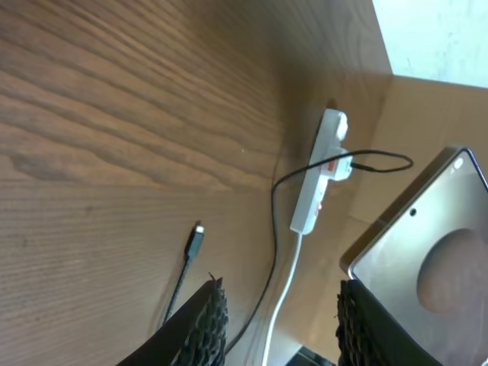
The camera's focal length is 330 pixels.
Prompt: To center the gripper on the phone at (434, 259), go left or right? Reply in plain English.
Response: Measured against the claw, the phone at (434, 259) lies right.

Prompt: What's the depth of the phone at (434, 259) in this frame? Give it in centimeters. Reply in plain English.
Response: The camera sees the phone at (434, 259) at a depth of 14.9 cm.

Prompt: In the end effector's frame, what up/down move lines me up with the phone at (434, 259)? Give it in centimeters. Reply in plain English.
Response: For the arm to point straight at the phone at (434, 259), its up/down shift in the gripper's own frame is 2.5 cm down.

